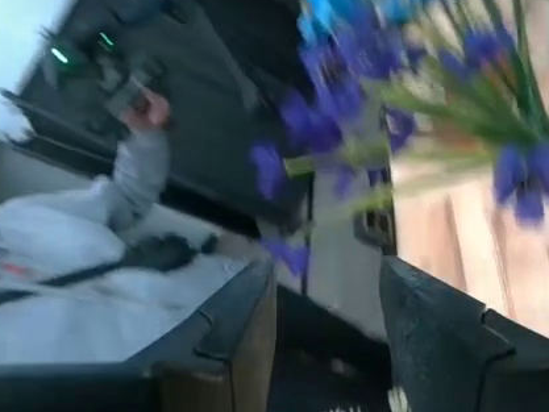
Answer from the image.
Where along the depth axis is the spot at (531, 336), counting from the camera? Use cm. Say it as you would aloud.

six centimetres

Check whether the spot at (406, 271) lies at a greater depth than the spot at (49, 170).

no

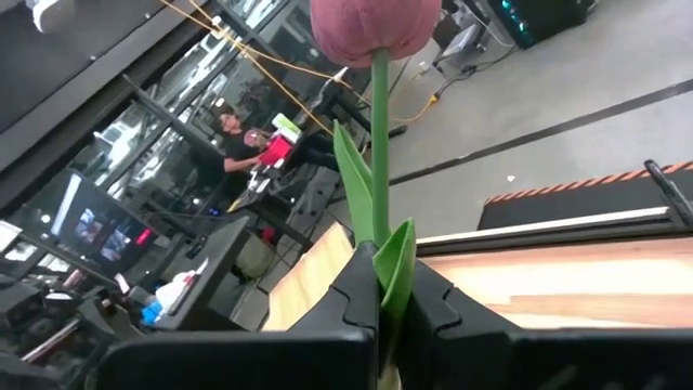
Where along the depth axis is the spot at (153, 180), counting from the camera? Use cm. Say it as you would aloud.

three hundred twenty-five centimetres

Check whether the spot at (391, 202) lies at a greater depth than the spot at (155, 25).

no

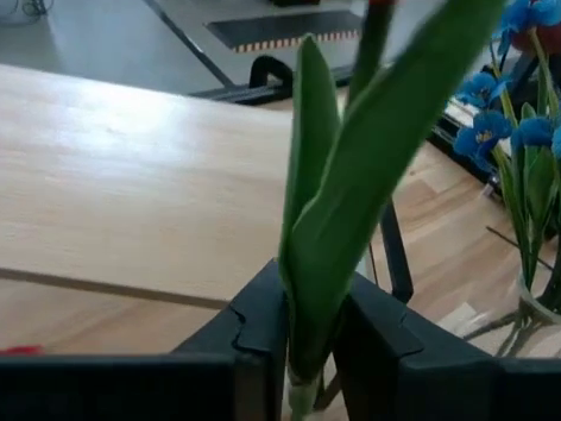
Where along the depth axis is the spot at (328, 213), counting from the camera? Use cm. Say it as you would aloud.

seven centimetres

Check whether the spot at (495, 101) lies at a greater depth than the spot at (251, 341).

yes

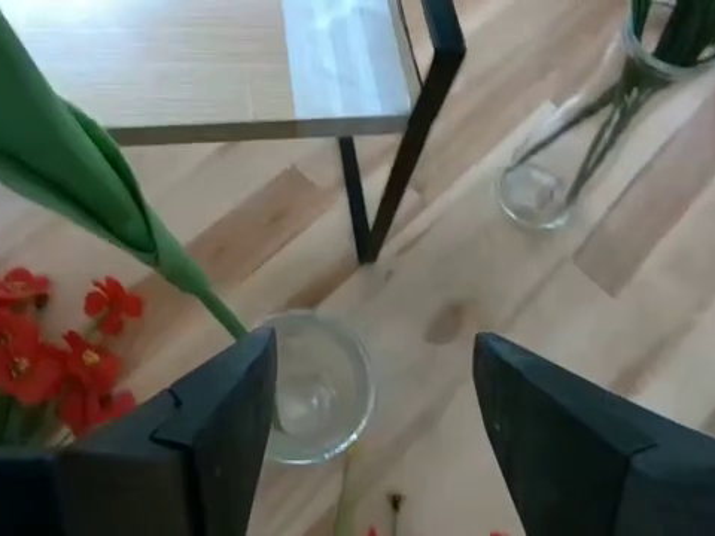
Where along the depth axis is the spot at (216, 471), counting from the camera? Use cm. Say it as you would aloud.

seven centimetres

Check whether the spot at (105, 289) lies at a greater depth than the spot at (416, 209).

no

